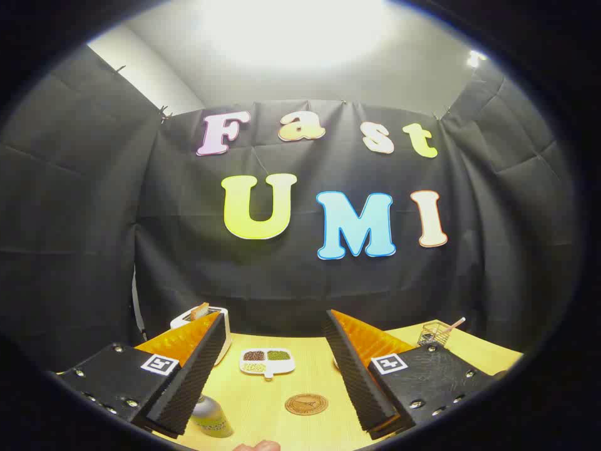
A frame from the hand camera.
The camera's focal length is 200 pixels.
Query: Measure the straight-line distance from the spot at column 347, row 274 to the spot at column 210, row 230. Report lengths in cm. A rough figure will do.
Result: 59
Query: camera to the spot at column 210, row 230 distance pls
Report lengths in cm. A rough figure will do.
Result: 78
Query: Looking at this photo, what's the depth of the spot at column 255, row 283 (cm)? A rough figure will do.
Result: 74
Query: I wonder if the spot at column 168, row 309 is further away from the camera than the spot at column 331, row 128.
Result: no
Query: If you measured straight from the spot at column 331, row 128 to the spot at column 168, row 309 with a ruler, what would you get (cm)? A rough figure will do.
Result: 128
Query: distance camera the spot at column 164, row 309
Report lengths in cm. A rough figure will do.
Result: 71
Query: what is distance of the spot at column 347, row 274 to the camera
Report lengths in cm. A rough figure will do.
Result: 77
